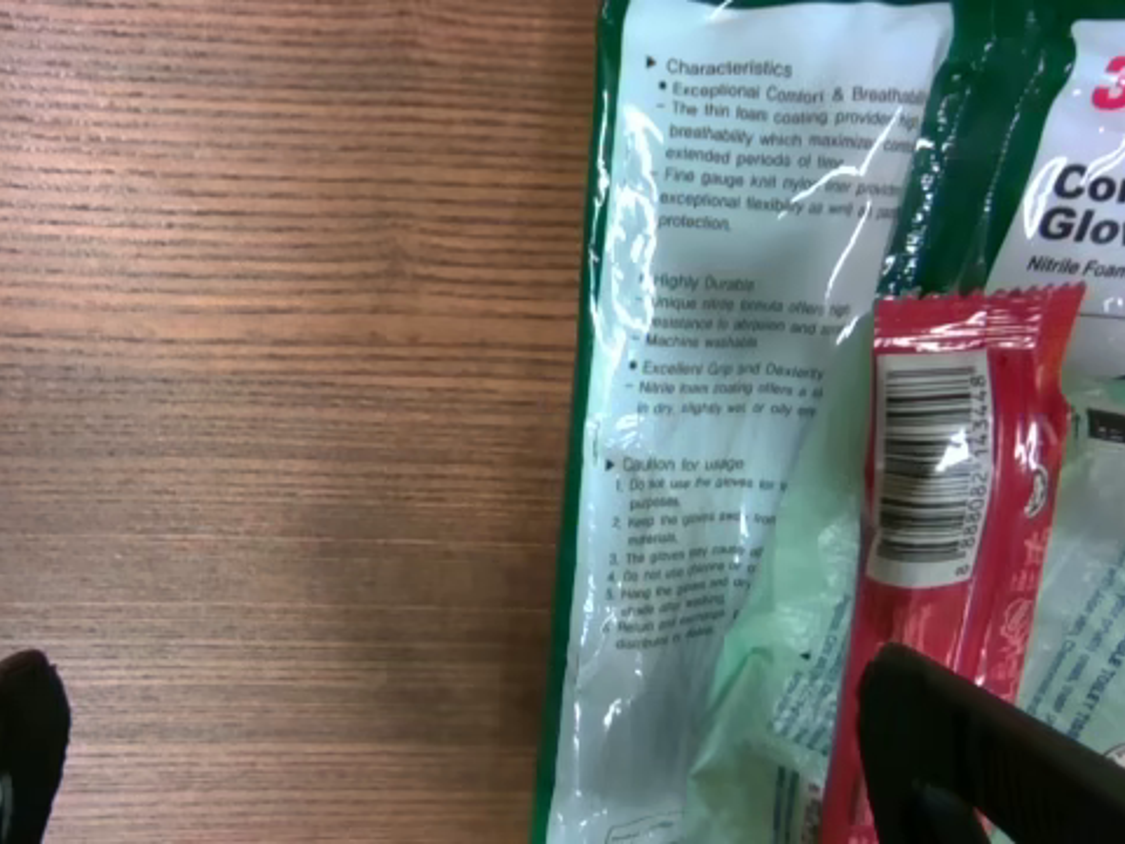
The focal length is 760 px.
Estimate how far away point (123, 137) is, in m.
0.134
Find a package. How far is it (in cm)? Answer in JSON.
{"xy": [760, 94], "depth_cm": 12.4}
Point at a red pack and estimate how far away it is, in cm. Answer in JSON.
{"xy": [969, 406], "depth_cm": 9.9}
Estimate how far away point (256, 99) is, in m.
0.133
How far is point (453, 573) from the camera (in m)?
0.158
